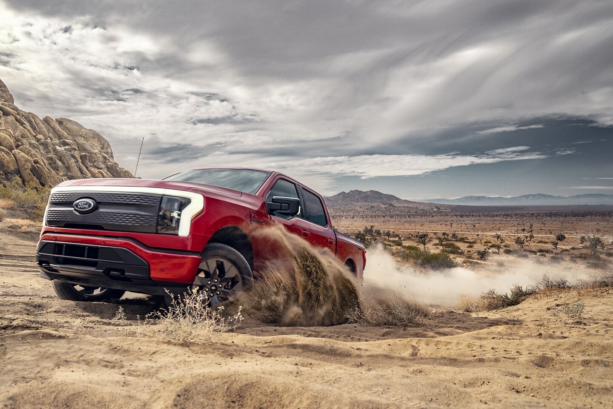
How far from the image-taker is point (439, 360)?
3252 millimetres

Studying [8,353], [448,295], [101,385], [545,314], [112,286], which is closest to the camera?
[101,385]

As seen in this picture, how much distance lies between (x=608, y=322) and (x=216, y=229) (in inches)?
202

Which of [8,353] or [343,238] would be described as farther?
[343,238]

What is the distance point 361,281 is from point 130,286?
4.92 m

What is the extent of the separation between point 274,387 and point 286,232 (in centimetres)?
285

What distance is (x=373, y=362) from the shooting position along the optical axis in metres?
3.11

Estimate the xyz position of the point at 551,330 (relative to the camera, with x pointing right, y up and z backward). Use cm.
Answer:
(303, -155, -471)

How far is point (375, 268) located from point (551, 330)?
14.5m

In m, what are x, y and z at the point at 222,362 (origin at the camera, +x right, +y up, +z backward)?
(-0.59, -1.11, -2.68)

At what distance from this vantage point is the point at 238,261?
155 inches

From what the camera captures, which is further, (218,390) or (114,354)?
(114,354)

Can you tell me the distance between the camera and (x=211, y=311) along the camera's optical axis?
12.0 ft

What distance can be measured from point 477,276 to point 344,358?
17.2 metres

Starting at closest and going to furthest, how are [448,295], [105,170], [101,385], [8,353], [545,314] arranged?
[101,385] < [8,353] < [545,314] < [448,295] < [105,170]

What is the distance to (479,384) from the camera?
2574 mm

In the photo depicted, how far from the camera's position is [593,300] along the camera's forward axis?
7008mm

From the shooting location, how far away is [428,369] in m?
2.95

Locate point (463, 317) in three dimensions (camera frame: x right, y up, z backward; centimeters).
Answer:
(282, -202, -686)

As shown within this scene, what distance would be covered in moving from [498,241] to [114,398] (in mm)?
40605

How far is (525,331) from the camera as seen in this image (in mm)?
4746

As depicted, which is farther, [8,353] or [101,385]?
[8,353]

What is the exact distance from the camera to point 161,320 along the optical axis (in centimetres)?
344
